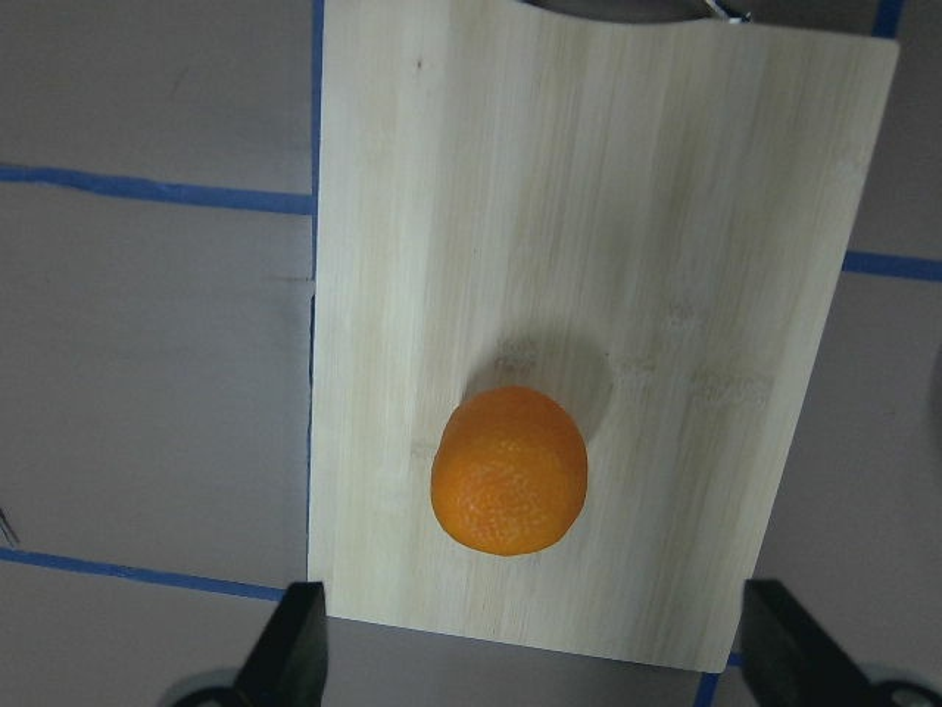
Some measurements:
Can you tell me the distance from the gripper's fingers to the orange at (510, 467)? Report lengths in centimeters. 10.2 centimeters
